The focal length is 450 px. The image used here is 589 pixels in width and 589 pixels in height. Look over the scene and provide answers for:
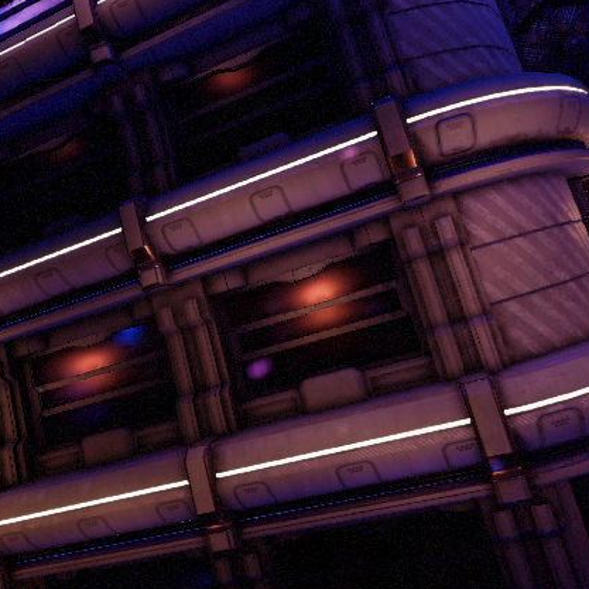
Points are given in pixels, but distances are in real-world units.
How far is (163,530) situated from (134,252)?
514 cm

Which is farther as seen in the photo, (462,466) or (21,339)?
(21,339)

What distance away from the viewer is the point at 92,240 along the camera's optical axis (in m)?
8.87

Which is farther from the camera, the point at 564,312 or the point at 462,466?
the point at 564,312

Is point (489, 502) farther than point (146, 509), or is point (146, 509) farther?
point (146, 509)

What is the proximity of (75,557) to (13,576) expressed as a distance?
1517 millimetres

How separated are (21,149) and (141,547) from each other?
911cm

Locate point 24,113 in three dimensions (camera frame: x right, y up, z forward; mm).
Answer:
(-5979, 4051, 9902)

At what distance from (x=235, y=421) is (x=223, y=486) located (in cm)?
117

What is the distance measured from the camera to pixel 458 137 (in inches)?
274

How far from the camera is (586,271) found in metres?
8.07

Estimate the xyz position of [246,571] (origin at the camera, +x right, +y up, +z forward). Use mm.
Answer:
(-826, -4882, 8713)

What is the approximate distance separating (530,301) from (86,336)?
902 cm

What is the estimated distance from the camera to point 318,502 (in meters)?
8.04

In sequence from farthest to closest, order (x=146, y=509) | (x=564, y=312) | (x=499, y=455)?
(x=146, y=509) > (x=564, y=312) > (x=499, y=455)

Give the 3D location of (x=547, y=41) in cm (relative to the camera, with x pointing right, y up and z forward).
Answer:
(825, 822, 1358)

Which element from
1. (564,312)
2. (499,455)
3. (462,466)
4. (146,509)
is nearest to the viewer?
(499,455)

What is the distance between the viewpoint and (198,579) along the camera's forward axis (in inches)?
381

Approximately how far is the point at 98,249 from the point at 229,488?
4.94 meters

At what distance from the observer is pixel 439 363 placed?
25.3 ft

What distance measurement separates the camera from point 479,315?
24.6 ft

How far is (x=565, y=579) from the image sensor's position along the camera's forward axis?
7273 millimetres

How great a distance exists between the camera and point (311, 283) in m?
8.86
